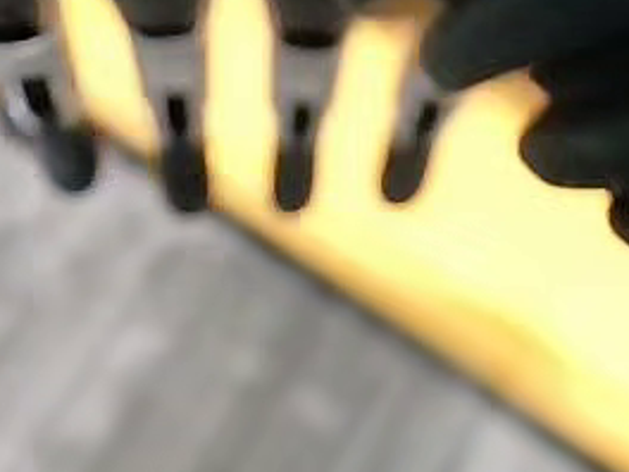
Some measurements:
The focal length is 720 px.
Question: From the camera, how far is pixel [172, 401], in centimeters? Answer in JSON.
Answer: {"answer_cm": 55.2}

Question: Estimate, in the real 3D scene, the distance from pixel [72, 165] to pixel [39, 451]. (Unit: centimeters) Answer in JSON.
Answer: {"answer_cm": 43.8}

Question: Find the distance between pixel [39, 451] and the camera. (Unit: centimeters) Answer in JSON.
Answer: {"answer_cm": 51.5}

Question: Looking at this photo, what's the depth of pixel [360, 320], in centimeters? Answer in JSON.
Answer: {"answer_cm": 61.3}

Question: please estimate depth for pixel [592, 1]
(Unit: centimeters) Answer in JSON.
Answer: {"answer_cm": 9.0}

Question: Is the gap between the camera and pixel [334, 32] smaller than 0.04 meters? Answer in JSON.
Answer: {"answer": false}

